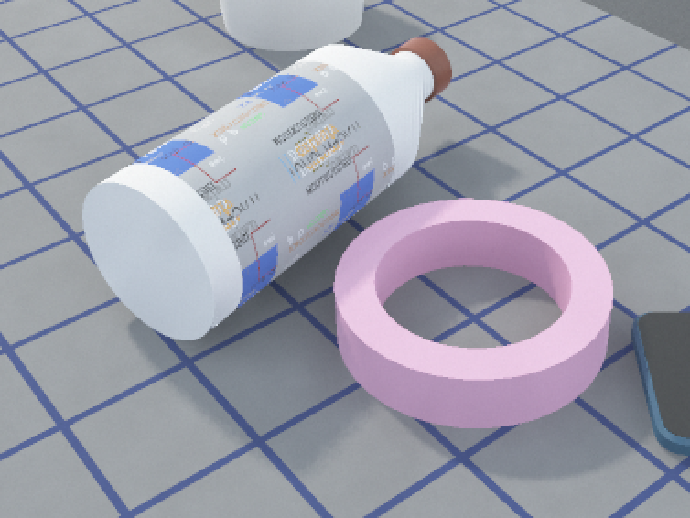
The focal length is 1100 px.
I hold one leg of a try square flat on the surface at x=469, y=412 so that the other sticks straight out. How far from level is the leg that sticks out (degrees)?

0

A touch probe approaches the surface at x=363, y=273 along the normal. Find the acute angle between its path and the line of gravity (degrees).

0

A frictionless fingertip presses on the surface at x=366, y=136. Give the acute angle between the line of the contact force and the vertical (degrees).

62

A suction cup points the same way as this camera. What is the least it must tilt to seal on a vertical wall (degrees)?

39

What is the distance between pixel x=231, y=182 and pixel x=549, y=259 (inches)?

5

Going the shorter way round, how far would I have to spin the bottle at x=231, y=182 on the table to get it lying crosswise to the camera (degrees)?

52

